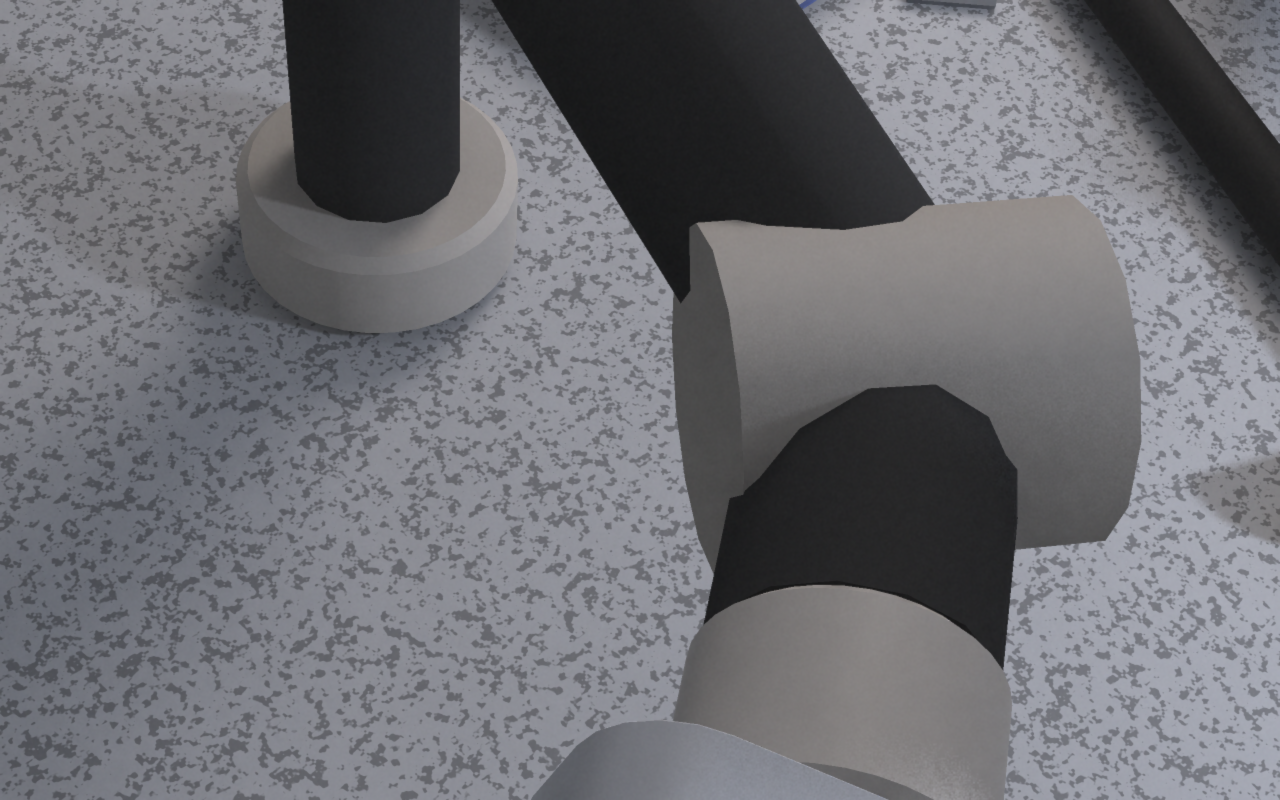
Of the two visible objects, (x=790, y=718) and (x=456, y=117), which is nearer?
(x=790, y=718)

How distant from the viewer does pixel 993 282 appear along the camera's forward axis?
1.332 feet

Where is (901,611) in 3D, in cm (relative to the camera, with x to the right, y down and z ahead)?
(4.3, 3.5, 36.3)

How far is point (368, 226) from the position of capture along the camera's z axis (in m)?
0.697

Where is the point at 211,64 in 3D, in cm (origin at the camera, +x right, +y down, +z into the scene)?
(-15.3, -12.0, 79.2)

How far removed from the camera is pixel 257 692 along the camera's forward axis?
625 mm

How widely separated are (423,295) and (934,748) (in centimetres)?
38.0

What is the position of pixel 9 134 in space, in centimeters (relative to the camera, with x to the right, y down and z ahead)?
(-21.7, -9.2, 76.3)

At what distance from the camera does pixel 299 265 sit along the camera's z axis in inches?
27.29

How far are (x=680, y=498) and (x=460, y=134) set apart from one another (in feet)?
0.477

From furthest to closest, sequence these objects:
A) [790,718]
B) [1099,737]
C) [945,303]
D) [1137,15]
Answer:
[1137,15], [1099,737], [945,303], [790,718]

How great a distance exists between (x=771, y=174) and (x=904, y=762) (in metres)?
0.127

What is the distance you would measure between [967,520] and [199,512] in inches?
13.30

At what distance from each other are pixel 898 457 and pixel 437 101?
32.1cm

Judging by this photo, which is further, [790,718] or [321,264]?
[321,264]

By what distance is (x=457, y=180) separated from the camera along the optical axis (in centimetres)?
71.2

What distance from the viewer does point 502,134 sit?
2.401 feet

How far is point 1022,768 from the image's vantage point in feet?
2.049

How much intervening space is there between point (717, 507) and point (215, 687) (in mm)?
249

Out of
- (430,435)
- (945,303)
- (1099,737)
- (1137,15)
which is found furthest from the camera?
(1137,15)

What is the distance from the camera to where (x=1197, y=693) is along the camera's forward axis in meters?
0.645

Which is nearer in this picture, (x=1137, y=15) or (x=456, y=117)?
(x=456, y=117)

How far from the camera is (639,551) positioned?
66.5 cm
